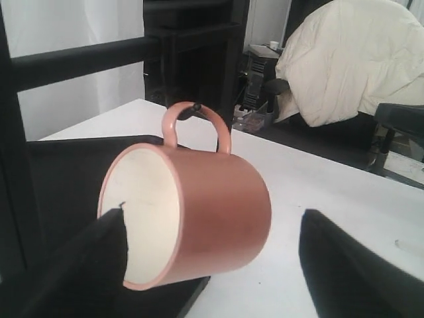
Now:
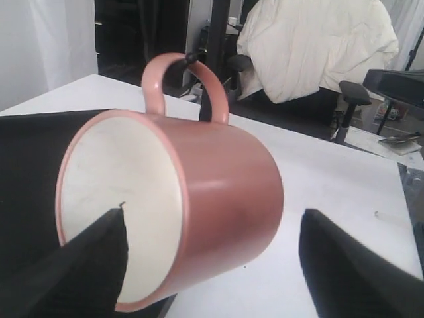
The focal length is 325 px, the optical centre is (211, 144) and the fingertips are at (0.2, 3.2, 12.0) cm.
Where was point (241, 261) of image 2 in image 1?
[233, 265]
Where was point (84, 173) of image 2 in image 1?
[119, 189]
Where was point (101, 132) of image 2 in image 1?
[132, 159]
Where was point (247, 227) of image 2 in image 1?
[235, 236]
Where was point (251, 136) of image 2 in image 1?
[248, 164]
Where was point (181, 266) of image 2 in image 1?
[178, 260]
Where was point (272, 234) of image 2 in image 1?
[261, 245]
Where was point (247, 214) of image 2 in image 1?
[235, 226]
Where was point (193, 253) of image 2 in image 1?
[188, 251]
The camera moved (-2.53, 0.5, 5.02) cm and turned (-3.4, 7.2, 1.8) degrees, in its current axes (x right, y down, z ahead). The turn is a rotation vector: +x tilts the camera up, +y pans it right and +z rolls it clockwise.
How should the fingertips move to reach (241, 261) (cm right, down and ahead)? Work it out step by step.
Match in image 1: (233, 265)
Lens distortion: small
Without the rotation = (233, 265) rotated by (3.4, -7.2, -1.8) degrees = (195, 243)
Disparity in x = 195 - 241 = -46 px
Pixels from centre = 195 - 211 = -16 px
Depth = (focal length · move right - pixels from centre · move ahead) / disparity = (325 · (-2.53) - (-16) · 5.02) / (-46) = (-822.25 - (-80.32)) / (-46) = -741.93 / (-46) = 16.1 cm
Right of the camera = (x - centre x) · depth / focal length = (241 - 211) · 16.1 / 325 = 1.5 cm
Down from the camera = (y - centre y) · depth / focal length = (261 - 144) · 16.1 / 325 = 5.8 cm
Offset = (right, down, depth) - fingertips = (1.5, 5.8, 16.1) - (0.2, 3.2, 12.0) = (1.3, 2.6, 4.1) cm
Between the fingers? no
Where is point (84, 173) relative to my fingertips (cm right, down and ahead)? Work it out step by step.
Match in image 1: (119, 189)
Lens distortion: small
Without the rotation = (119, 189) rotated by (3.4, -7.2, -1.8) degrees = (75, 175)
Disparity in x = 75 - 84 = -9 px, too small to triangulate
Depth by eye ≈ 15.2 cm
Right of the camera = (x - centre x) · depth / focal length = (84 - 211) · 15.2 / 325 = -5.9 cm
Down from the camera = (y - centre y) · depth / focal length = (173 - 144) · 15.2 / 325 = 1.4 cm
Offset = (right, down, depth) - fingertips = (-5.9, 1.4, 15.2) - (0.2, 3.2, 12.0) = (-6.1, -1.8, 3.2) cm
Between the fingers? no
